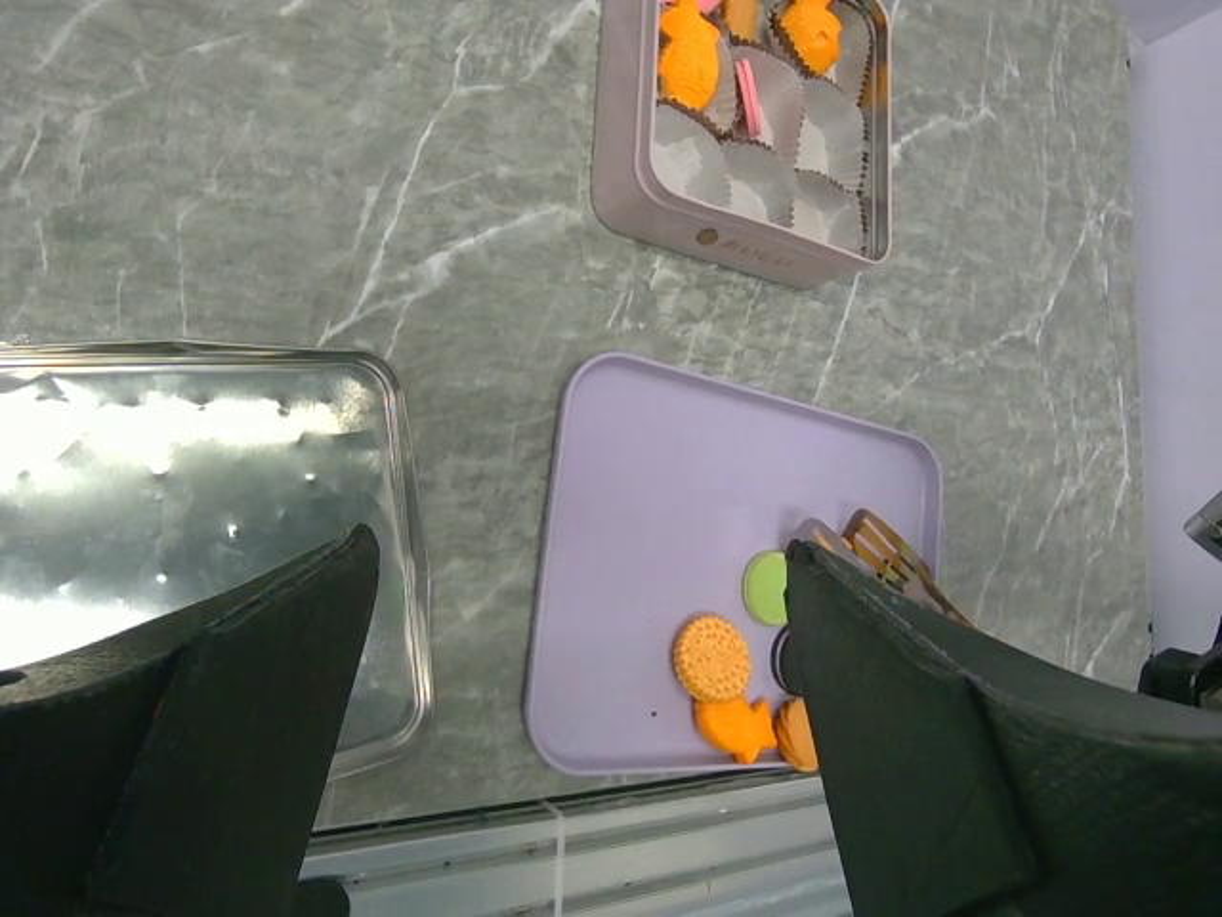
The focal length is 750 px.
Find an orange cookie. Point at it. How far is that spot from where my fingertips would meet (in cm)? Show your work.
Where the fingertips would meet: at (578, 552), depth ≈ 14.9 cm
Orange cookie: at (711, 648), depth ≈ 41.4 cm
Ahead = object depth - fingertip depth = 41.4 - 14.9 = 26.5 cm
Right of the fingertips ≈ 6.3 cm
Down from the fingertips ≈ 8.5 cm
Straight-line distance = √(ahead² + right² + down²) = √(26.5² + 6.3² + 8.5²) = 28.5 cm
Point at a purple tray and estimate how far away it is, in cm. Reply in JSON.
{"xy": [684, 472], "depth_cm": 43.3}
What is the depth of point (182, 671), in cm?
8.2
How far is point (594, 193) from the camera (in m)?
0.414
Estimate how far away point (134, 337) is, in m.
0.300
